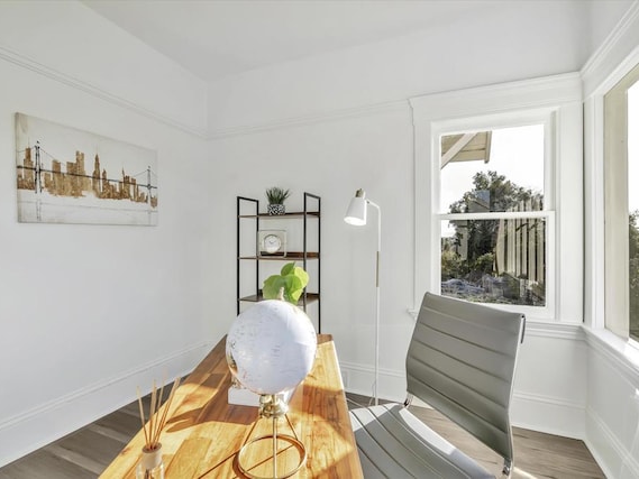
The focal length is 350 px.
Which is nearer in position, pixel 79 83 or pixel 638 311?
pixel 638 311

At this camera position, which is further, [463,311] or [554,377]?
[554,377]

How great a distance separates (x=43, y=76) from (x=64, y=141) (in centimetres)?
39

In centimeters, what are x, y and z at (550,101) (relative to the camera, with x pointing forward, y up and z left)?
(230, 90, -151)

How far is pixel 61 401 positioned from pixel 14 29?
2.27 metres

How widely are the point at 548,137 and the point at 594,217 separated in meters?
0.62

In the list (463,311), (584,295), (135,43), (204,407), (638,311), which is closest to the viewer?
(204,407)

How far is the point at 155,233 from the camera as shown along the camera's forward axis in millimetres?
2957

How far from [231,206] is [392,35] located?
203 centimetres

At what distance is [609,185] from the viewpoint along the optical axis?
2.07 meters

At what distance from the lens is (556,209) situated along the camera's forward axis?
234cm

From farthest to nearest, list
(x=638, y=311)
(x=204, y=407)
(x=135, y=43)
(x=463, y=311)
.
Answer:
(x=135, y=43)
(x=638, y=311)
(x=463, y=311)
(x=204, y=407)

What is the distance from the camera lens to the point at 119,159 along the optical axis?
8.66 feet

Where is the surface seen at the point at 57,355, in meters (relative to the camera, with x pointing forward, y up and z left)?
(2.24, -0.75, 1.69)

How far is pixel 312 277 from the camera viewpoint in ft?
9.98

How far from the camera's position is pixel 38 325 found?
7.04 feet

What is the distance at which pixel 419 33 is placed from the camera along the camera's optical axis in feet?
8.75

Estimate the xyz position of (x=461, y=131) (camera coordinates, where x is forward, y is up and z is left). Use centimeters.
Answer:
(262, 80, -105)

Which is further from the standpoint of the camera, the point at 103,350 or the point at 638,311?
the point at 103,350

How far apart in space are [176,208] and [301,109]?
143 cm

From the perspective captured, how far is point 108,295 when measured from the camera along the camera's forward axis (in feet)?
8.43

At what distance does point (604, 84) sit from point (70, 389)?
149 inches

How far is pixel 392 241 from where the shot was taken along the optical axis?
2755 mm
